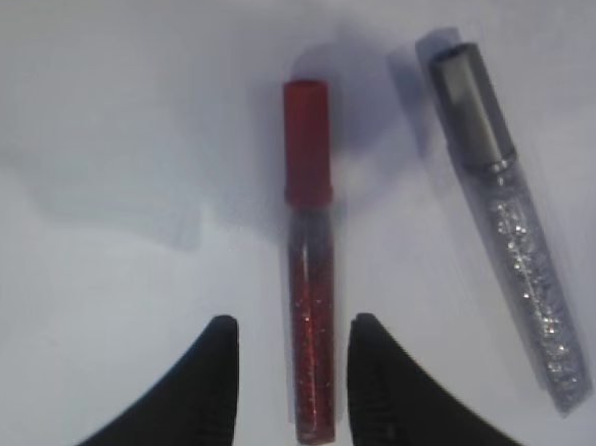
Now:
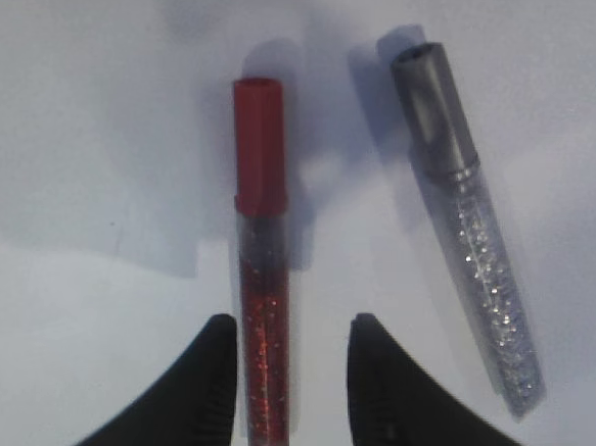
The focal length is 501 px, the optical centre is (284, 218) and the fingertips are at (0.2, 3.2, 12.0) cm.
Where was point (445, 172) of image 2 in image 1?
[482, 164]
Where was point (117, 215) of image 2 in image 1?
[175, 205]
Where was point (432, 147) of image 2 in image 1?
[470, 140]
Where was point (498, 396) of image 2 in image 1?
[543, 391]
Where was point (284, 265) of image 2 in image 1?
[331, 254]
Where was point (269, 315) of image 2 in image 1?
[315, 301]
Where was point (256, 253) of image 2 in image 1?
[302, 242]
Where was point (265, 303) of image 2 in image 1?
[311, 290]
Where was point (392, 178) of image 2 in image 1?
[432, 170]
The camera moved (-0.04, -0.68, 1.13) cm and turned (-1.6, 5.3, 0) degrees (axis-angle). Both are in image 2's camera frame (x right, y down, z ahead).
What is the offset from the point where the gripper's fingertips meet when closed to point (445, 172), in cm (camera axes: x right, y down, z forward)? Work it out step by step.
Same point in image 1: (482, 164)
Lens distortion: small
With the camera's turn undone = (482, 164) rotated by (1.6, -5.3, 0) degrees = (431, 152)
Disparity in y = 152 − 172 = -20 px
Pixels from centre = 152 − 218 = -66 px
Depth = (focal length × move down − pixels from centre × move ahead) / disparity = (501 × (-0.68) − (-66) × 1.13) / (-20) = (-340.68 − (-74.58)) / (-20) = -266.1 / (-20) = 13.3 cm
Right of the camera = (x − centre x) × depth / focal length = (445 − 284) × 13.3 / 501 = 4.3 cm
Down from the camera = (y − centre y) × depth / focal length = (172 − 218) × 13.3 / 501 = -1.2 cm
From the fingertips = (right, down, depth) − fingertips = (4.3, -1.2, 13.3) − (0.2, 3.2, 12.0) = (4.1, -4.4, 1.3) cm
Between the fingers? no
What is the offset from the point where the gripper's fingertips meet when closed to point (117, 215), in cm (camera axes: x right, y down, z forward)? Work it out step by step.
Same point in image 1: (175, 205)
Lens distortion: small, but the point shifts too little to triangulate reliably
Depth by eye ≈ 13.7 cm
Right of the camera = (x − centre x) × depth / focal length = (117 − 284) × 13.7 / 501 = -4.6 cm
Down from the camera = (y − centre y) × depth / focal length = (215 − 218) × 13.7 / 501 = -0.1 cm
From the fingertips = (right, down, depth) − fingertips = (-4.6, -0.1, 13.7) − (0.2, 3.2, 12.0) = (-4.8, -3.3, 1.7) cm
Between the fingers? no
